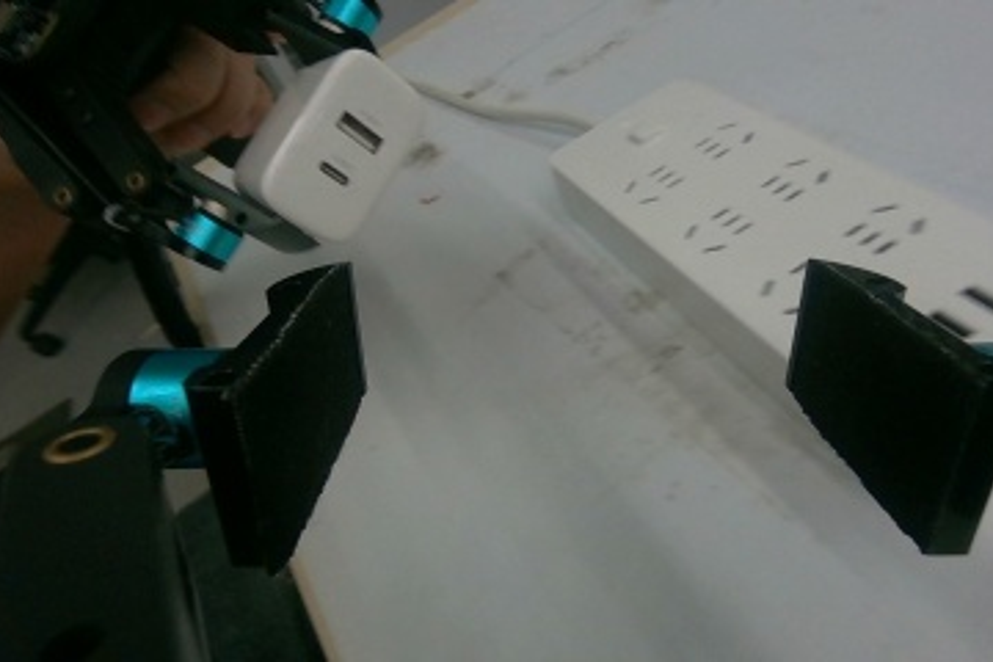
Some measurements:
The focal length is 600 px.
From the lens, the power strip at (801, 233) is about 22 cm away.
The charger at (332, 136) appears at a camera distance of 16 cm.
The breadth of the charger at (332, 136) is about 4 cm.
